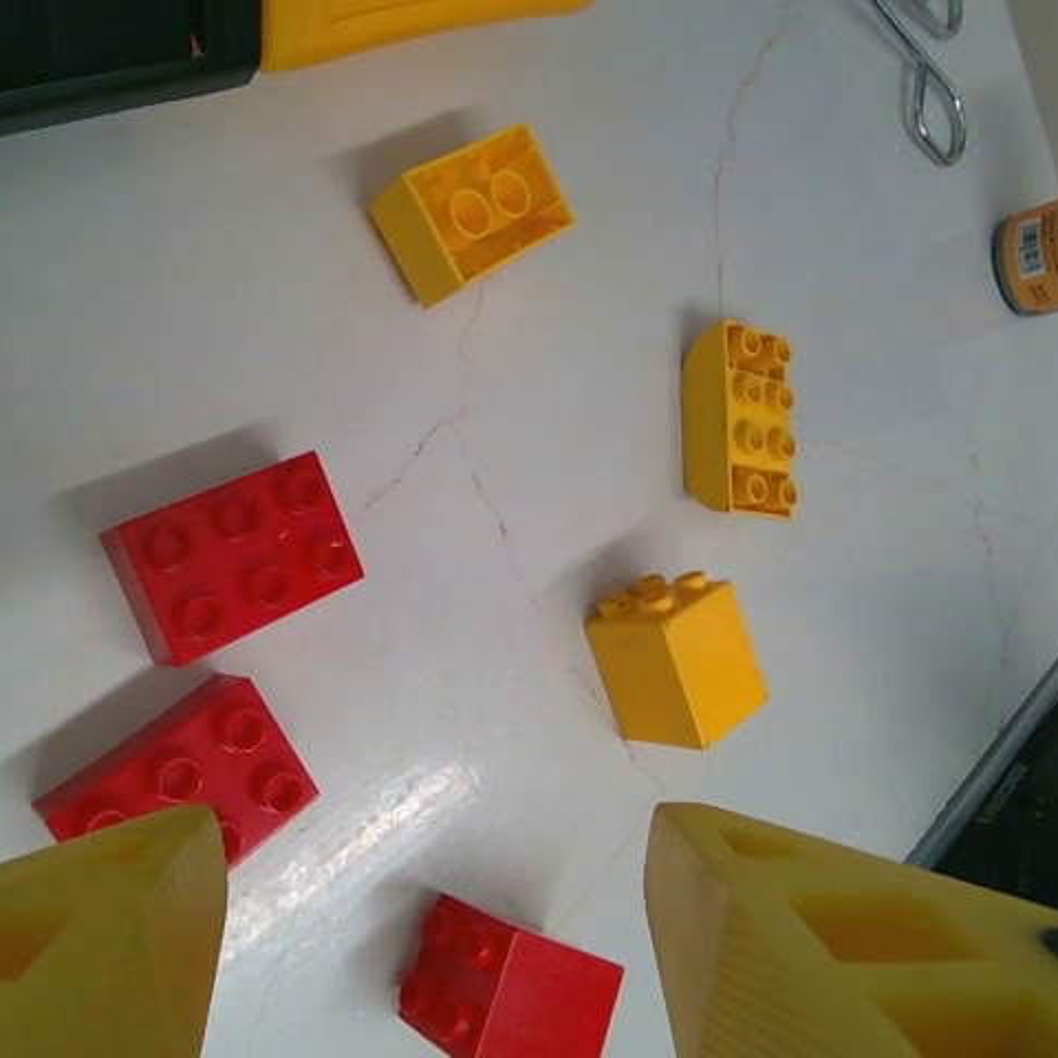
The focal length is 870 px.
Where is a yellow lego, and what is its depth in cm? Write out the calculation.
Location: (470, 210)
Opposite edges: (442, 158), (501, 266)
Size in the image = √((501 - 442)² + (266 - 158)²) = 123 px
True size ≈ 3.1 cm
Distance from the camera = focal length × true size / size in the image = 870 × 3.1 / 123 = 21.9 cm
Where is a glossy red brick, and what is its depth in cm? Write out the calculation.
Location: (234, 556)
Opposite edges: (130, 603), (343, 518)
Size in the image = √((343 - 130)² + (603 - 518)²) = 229 px
True size ≈ 5.0 cm
Distance from the camera = focal length × true size / size in the image = 870 × 5.0 / 229 = 19.0 cm
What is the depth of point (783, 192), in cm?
33.6
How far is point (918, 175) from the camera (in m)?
0.39
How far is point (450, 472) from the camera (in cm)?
24.0
